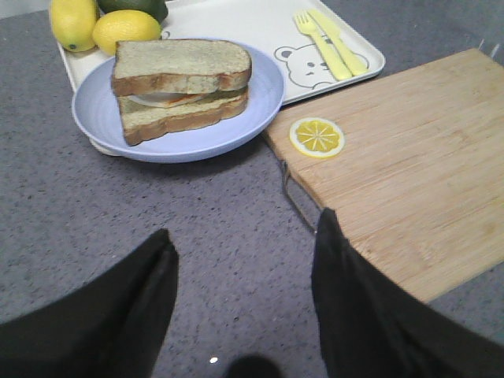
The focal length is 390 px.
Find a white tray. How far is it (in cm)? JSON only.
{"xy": [261, 24], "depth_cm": 57.4}
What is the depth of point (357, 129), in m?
0.418
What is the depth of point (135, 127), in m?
0.380
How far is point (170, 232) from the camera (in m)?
0.352
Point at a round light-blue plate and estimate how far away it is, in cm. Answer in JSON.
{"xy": [95, 110], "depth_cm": 42.2}
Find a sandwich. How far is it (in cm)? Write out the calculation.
Position in the image: (174, 86)
Edges: (114, 93), (247, 89)
Apparent size = sqrt((247 - 114)^2 + (93 - 89)^2) = 133 px
True size: about 13.7 cm
Distance = focal length * true size / apparent size = 390 * 13.7 / 133 = 40.2 cm
